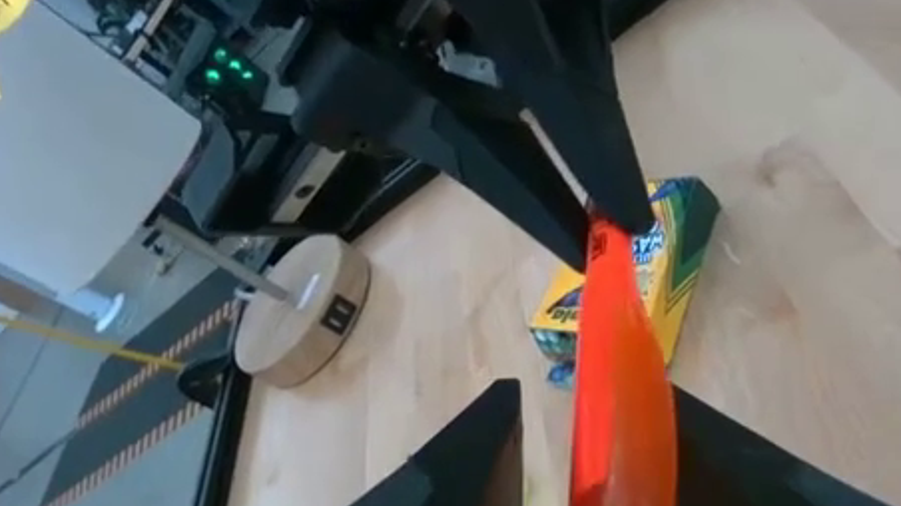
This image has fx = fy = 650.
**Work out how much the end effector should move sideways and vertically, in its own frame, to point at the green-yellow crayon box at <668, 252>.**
6.0 centimetres right; 3.2 centimetres down.

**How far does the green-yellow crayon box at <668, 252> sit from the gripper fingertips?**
Roughly 22.3 centimetres.

